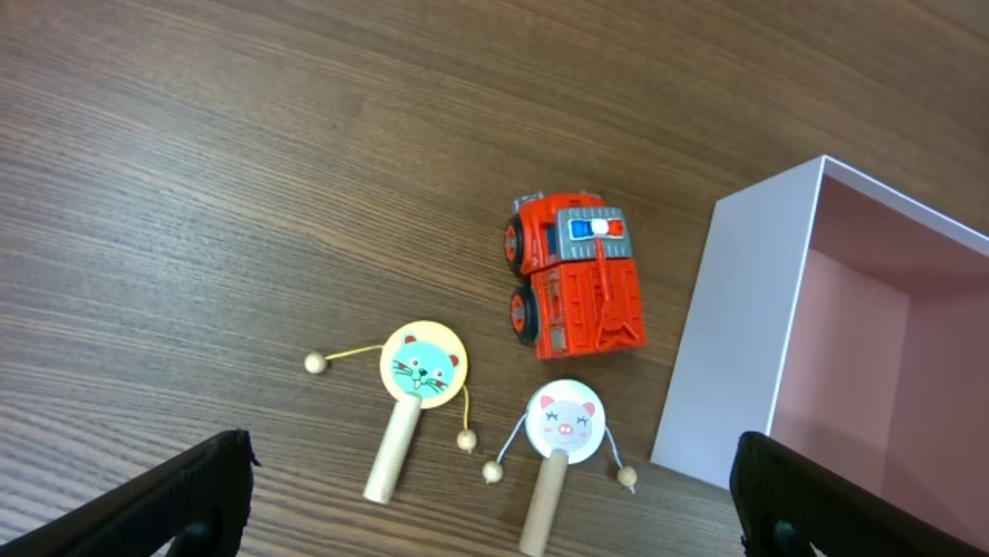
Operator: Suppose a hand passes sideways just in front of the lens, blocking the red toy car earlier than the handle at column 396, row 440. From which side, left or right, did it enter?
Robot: Right.
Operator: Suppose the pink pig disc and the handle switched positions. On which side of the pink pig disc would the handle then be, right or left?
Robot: Right.
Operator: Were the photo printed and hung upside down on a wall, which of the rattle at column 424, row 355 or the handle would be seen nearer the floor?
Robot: The rattle.
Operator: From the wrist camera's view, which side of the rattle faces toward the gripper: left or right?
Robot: Right.
